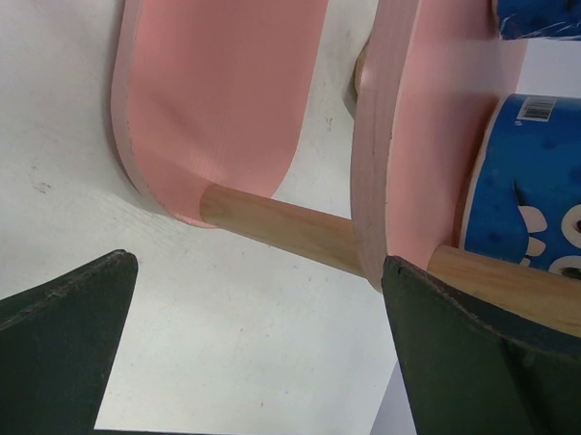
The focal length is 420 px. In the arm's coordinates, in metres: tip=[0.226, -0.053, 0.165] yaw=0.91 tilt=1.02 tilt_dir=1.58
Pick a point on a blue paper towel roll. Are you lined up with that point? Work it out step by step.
Blue paper towel roll: at (569, 9)
Going straight down, the gripper lands at: (48, 187)
Gap right in the picture ~ 0.122 m
Gap up in the picture ~ 0.090 m
Picture right, in the arm's axes = (cos(yaw), sin(yaw)) = (cos(0.91), sin(0.91)) = (0.614, 0.790)
Picture up, in the arm's axes = (-sin(yaw), cos(yaw)) = (-0.790, 0.614)
Move = gap right * picture right + gap up * picture up = 0.122 * (0.614, 0.790) + 0.090 * (-0.790, 0.614) = (0.004, 0.152) m
Target = tip + move = (0.226, -0.053) + (0.004, 0.152) = (0.230, 0.099) m
Distance to move = sqrt(0.004**2 + 0.152**2) = 0.152 m
Lined up (within 0.02 m)? 0.152 >= 0.02, so no
